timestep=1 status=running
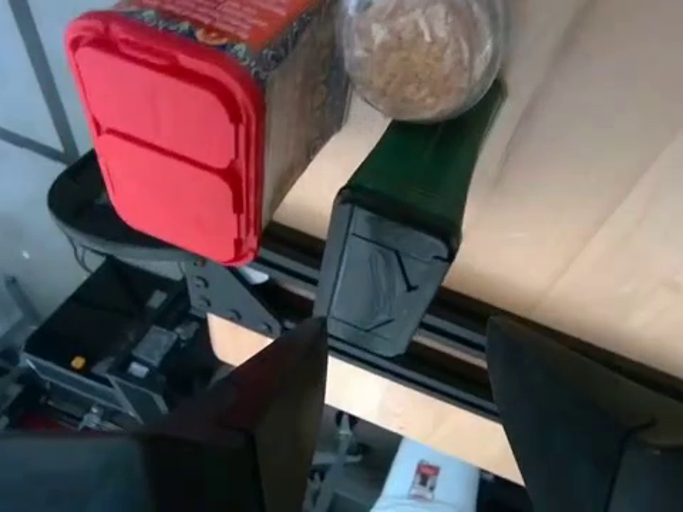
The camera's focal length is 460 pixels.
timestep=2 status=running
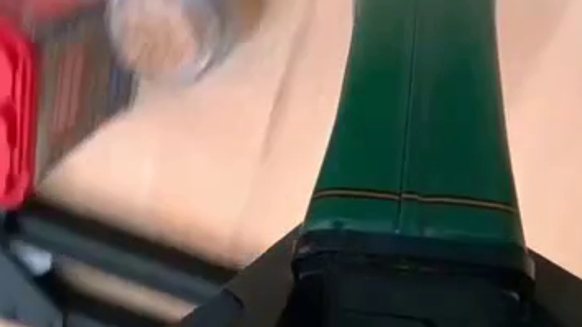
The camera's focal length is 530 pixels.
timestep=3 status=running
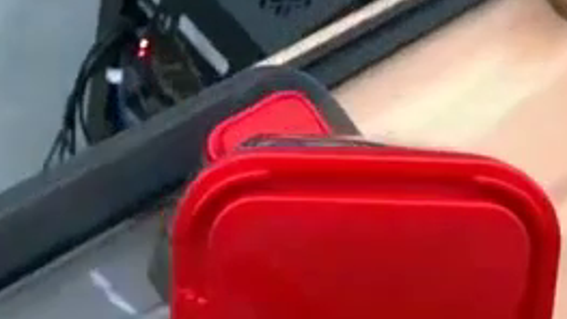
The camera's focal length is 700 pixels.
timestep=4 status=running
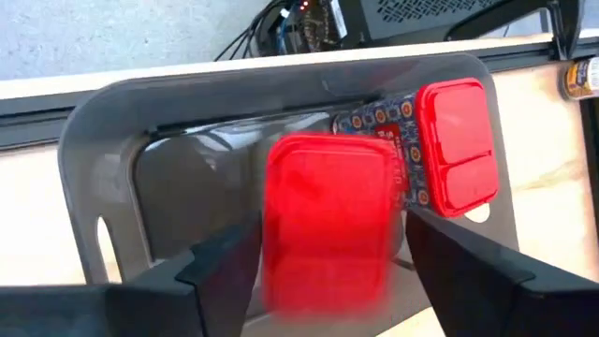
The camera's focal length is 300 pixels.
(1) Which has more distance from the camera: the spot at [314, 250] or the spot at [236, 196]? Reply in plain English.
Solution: Depth comparison of the spot at [236, 196] and the spot at [314, 250]: the farther is the spot at [236, 196].
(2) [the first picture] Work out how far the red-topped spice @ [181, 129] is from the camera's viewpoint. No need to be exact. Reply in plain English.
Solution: Looking through the camera, the red-topped spice @ [181, 129] is about 10 centimetres away.
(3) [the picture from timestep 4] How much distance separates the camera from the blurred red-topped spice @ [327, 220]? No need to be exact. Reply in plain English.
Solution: Along the camera's viewing axis, the blurred red-topped spice @ [327, 220] is 8 centimetres out.
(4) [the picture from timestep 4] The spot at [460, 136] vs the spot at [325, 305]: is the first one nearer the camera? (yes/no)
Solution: no
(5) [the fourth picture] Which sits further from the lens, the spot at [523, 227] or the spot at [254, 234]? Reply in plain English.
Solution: As for the spot at [254, 234] and the spot at [523, 227], the farther away is the spot at [523, 227].
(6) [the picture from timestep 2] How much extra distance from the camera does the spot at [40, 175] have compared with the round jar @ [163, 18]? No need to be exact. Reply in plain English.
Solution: The spot at [40, 175] is more remote from the camera than the round jar @ [163, 18] by 3 centimetres.
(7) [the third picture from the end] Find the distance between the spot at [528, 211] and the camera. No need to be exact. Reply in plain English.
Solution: The spot at [528, 211] lies at roughly 23 centimetres from the camera.
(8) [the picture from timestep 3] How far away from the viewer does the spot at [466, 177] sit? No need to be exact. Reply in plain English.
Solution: The z-distance from the camera to the spot at [466, 177] is 8 centimetres.
